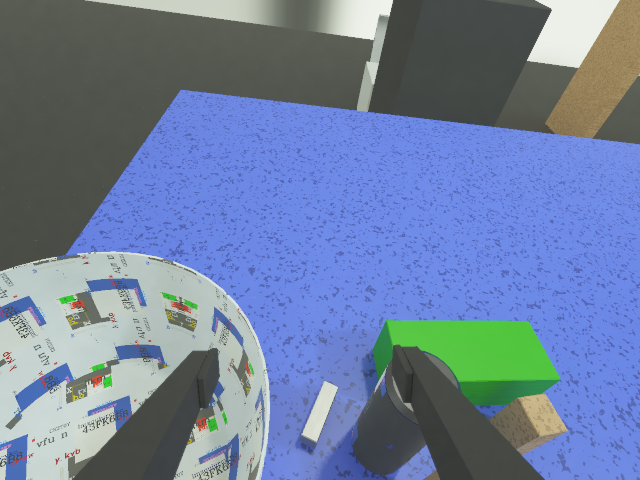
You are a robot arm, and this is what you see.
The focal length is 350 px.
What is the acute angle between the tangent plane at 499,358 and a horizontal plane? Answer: About 0 deg
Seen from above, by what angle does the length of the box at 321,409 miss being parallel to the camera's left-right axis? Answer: About 67 deg
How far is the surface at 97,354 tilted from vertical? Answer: About 28 deg
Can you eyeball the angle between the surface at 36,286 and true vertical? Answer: About 3 deg
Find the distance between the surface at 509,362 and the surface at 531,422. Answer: About 5.8 centimeters
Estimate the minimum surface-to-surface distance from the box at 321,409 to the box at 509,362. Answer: About 4.7 centimeters
